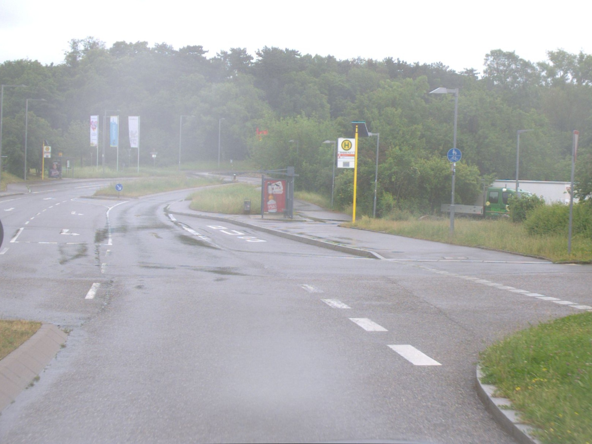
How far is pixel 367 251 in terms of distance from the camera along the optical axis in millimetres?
32813

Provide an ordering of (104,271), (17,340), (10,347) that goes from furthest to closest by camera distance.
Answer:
(104,271), (17,340), (10,347)

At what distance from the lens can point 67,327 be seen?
14.7m

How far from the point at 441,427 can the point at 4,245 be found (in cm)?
586

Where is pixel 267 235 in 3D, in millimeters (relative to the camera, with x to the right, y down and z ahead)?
(-988, 452, 44395)

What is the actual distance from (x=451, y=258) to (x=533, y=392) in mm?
20827

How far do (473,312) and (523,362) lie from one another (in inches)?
270

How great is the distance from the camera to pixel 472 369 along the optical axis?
11263 millimetres

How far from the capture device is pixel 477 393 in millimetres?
10006

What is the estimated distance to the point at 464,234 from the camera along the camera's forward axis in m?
37.0

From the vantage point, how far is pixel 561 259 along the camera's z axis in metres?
29.1

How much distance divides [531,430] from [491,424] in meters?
0.72

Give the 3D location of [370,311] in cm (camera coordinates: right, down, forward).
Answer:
(100, 120, 1702)

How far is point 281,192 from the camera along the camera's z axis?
226 ft

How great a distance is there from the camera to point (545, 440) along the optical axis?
24.2ft

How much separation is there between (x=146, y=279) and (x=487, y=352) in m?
11.1

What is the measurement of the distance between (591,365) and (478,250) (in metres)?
22.9

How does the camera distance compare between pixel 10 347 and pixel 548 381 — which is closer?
pixel 548 381

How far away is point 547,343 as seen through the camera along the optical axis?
11034 mm

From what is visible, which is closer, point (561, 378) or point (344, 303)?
point (561, 378)

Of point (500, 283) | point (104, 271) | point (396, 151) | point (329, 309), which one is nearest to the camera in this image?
point (329, 309)

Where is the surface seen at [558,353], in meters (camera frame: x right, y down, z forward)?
(2.19, 1.09, 10.58)

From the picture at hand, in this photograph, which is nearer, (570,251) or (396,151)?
(570,251)
